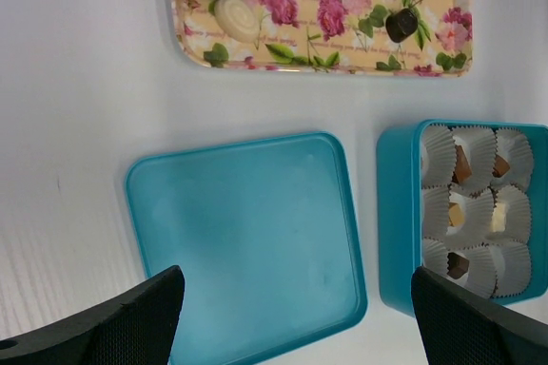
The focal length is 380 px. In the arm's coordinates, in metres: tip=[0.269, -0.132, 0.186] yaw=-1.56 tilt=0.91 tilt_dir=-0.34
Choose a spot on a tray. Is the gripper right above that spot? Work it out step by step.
Tray: at (254, 218)
Spot straight below the gripper: (214, 244)
Gap right in the image: about 0.034 m
Gap up in the image: about 0.022 m
Image right, in the arm's axes = (cos(yaw), sin(yaw)) = (cos(-1.56), sin(-1.56)) = (0.011, -1.000)
Image up, in the arm's axes = (-sin(yaw), cos(yaw)) = (1.000, 0.011)
Move = gap right * image right + gap up * image up = 0.034 * (0.011, -1.000) + 0.022 * (1.000, 0.011) = (0.022, -0.034) m
New position = tip + move = (0.269, -0.132) + (0.022, -0.034) = (0.291, -0.166) m
Length of the move = sqrt(0.022^2 + (-0.034)^2) = 0.040 m
Lined up (within 0.02 m)? 0.040 >= 0.02, so no
